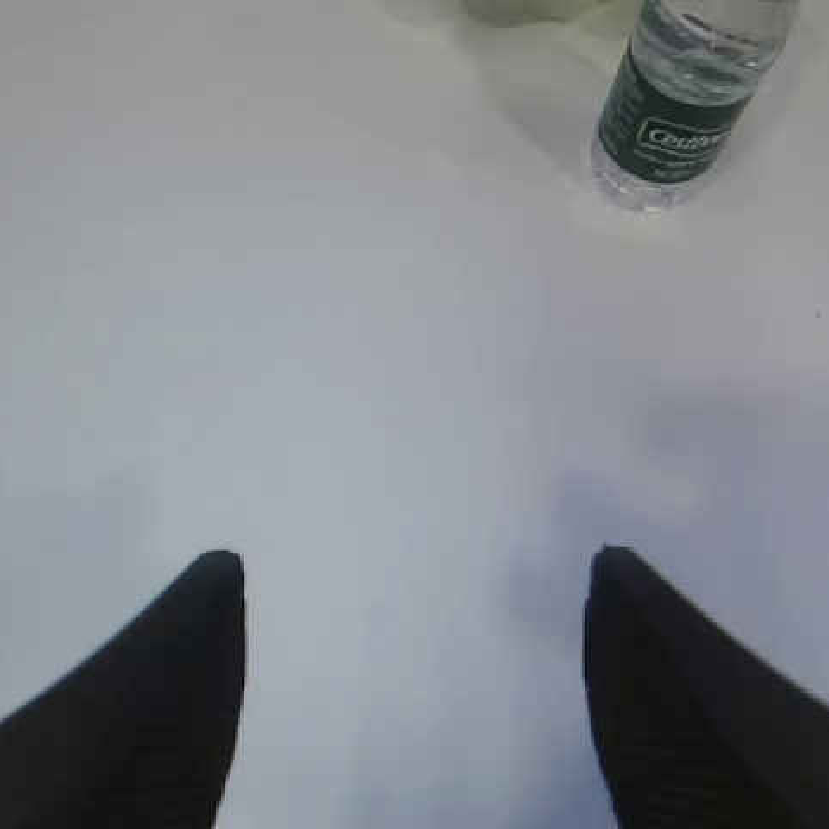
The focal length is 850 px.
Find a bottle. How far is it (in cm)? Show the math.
Pixel: (696, 61)
Endpoints: (621, 66), (740, 115)
Size in pixels = sqrt((740 - 621)^2 + (115 - 66)^2) = 129 px
Actual size ≈ 5.5 cm
Distance = focal length * actual size / size in pixels = 850 * 5.5 / 129 = 36.2 cm
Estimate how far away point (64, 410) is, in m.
0.39
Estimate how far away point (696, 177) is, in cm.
40.8
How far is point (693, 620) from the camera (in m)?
0.10
